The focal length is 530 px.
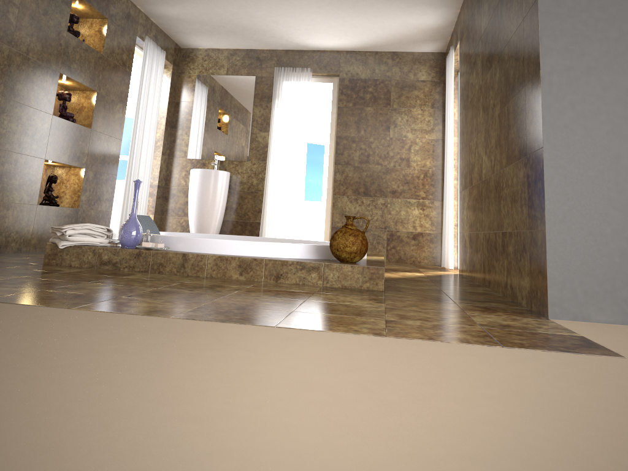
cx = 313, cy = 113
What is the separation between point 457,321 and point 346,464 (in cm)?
139

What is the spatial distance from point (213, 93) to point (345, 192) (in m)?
2.06

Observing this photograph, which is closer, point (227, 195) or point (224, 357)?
point (224, 357)

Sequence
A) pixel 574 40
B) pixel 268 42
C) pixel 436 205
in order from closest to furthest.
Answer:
pixel 574 40
pixel 436 205
pixel 268 42

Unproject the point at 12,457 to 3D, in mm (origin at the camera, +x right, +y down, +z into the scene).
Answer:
(-369, 421, 649)

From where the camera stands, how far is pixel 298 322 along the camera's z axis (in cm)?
172

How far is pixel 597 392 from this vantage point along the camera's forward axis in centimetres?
111

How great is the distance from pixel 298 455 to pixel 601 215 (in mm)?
1970

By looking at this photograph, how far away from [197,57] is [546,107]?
5156 millimetres

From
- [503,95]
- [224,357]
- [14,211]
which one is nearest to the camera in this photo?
[224,357]

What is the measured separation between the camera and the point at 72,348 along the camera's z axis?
1204mm

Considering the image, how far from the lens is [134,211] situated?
3.20 meters

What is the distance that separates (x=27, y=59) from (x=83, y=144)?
103cm

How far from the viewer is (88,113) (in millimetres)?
4856

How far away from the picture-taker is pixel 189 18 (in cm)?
585

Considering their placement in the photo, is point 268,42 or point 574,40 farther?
point 268,42

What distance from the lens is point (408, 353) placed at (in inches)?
53.8

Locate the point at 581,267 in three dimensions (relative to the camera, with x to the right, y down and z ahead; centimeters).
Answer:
(111, 64, 220)

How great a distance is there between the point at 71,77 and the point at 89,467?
431 centimetres

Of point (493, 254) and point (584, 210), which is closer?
point (584, 210)

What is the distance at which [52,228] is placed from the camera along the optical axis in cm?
325

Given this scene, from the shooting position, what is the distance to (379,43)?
6.25 metres

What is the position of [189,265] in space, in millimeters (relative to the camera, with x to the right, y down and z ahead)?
(-709, 869, 3026)
